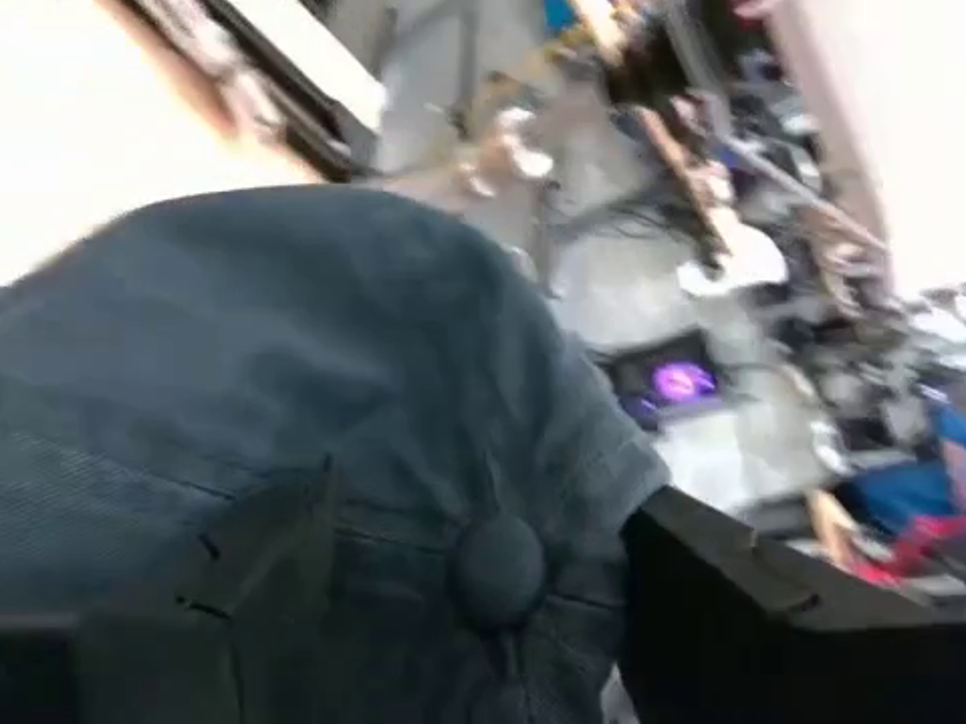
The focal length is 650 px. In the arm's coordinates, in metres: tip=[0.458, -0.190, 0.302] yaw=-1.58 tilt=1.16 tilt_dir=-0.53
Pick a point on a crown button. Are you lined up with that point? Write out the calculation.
Crown button: pixel (501, 563)
Where the gripper would land, going straight down: (449, 475)
Gap right in the image ≈ -0.010 m (measured in the arm's xy plane; from this camera angle, the point appears right of the landing spot)
Gap up in the image ≈ -0.020 m
Image right, in the arm's axes = (cos(yaw), sin(yaw)) = (cos(-1.58), sin(-1.58)) = (-0.009, -1.000)
Image up, in the arm's axes = (-sin(yaw), cos(yaw)) = (1.000, -0.009)
Move = gap right · image right + gap up · image up = -0.010 · (-0.009, -1.000) + (-0.020) · (1.000, -0.009) = (-0.020, 0.010) m
New position = tip + move = (0.458, -0.190) + (-0.020, 0.010) = (0.438, -0.180) m
Distance to move = √((-0.020)² + 0.010²) = 0.022 m
Lined up (within 0.02 m)? 0.022 ≥ 0.02, so no
